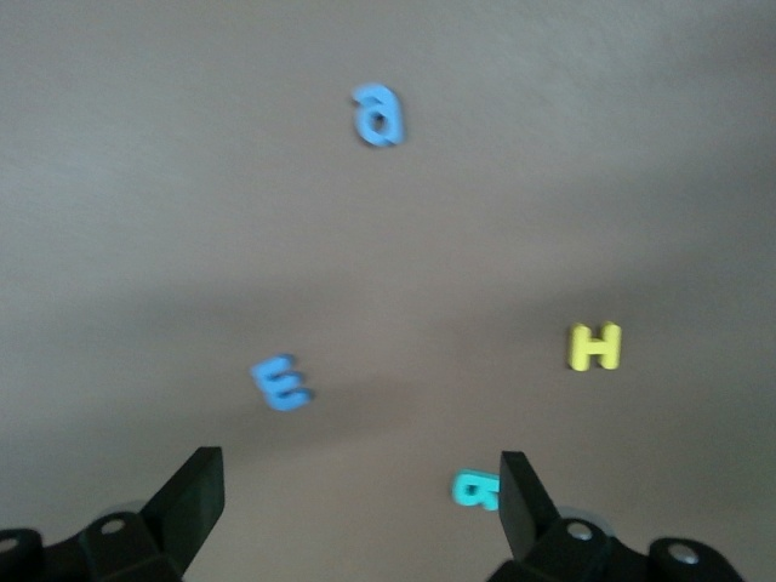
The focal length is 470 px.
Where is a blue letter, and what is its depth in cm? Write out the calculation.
Location: (378, 115)
Edges: (373, 83), (382, 146)
Size in the image = √((382 - 373)² + (146 - 83)²) = 64 px
Real size ≈ 3.5 cm
Depth = focal length × real size / size in the image = 470 × 3.5 / 64 = 25.7 cm
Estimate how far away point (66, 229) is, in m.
0.291
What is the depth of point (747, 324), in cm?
31.5
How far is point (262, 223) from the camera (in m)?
0.293
